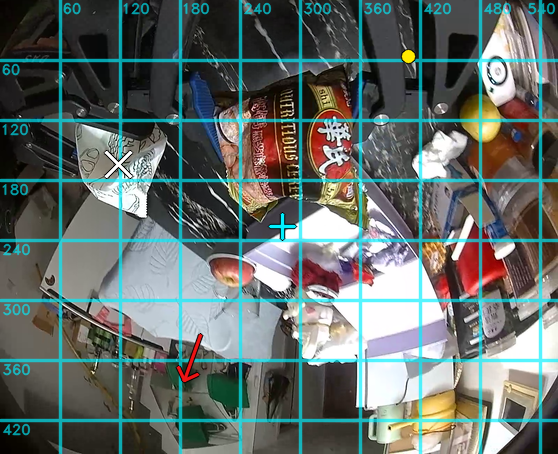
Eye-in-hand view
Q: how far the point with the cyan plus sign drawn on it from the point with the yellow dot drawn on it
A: 26.7cm
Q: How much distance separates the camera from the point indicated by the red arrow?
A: 169.4cm
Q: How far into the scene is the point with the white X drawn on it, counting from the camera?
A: 9.4cm
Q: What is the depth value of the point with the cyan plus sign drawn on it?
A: 29.4cm
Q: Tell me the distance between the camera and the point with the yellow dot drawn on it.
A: 14.3cm
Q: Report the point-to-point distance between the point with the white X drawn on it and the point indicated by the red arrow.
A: 262.6cm
